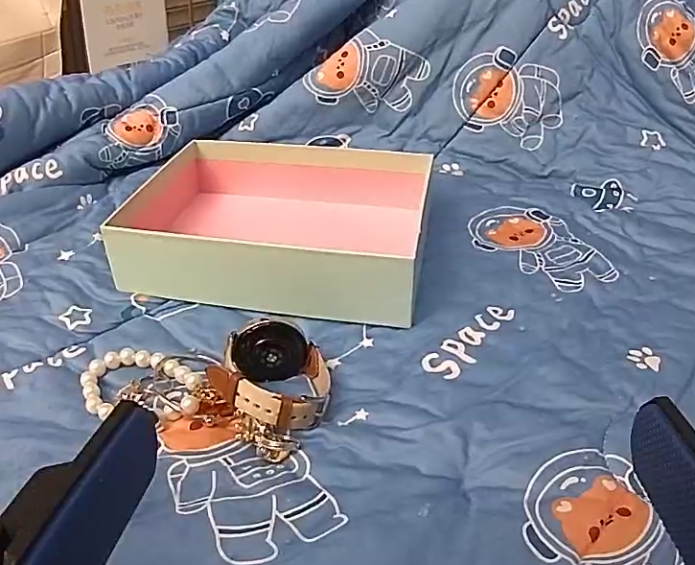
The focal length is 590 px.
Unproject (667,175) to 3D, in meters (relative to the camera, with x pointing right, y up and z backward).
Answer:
(0.289, 0.094, -0.472)

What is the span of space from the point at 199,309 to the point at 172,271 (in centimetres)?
2.9

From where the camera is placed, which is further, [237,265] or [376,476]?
[237,265]

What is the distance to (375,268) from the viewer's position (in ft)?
1.06

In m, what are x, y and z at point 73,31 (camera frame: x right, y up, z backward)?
(-0.678, 0.591, -1.228)

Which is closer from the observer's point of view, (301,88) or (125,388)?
(125,388)

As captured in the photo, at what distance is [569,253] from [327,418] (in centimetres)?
22.0

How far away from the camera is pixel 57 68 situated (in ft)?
3.97

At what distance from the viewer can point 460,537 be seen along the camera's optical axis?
22.8cm

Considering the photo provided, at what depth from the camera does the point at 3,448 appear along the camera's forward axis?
0.830ft

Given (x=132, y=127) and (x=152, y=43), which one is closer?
(x=132, y=127)

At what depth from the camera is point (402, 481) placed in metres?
0.26

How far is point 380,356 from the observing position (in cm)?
32.6

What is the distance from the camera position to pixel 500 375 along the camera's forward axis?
30.8cm

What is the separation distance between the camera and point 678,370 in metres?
0.30

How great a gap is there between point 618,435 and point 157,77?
1.652 feet

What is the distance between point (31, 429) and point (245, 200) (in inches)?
10.55
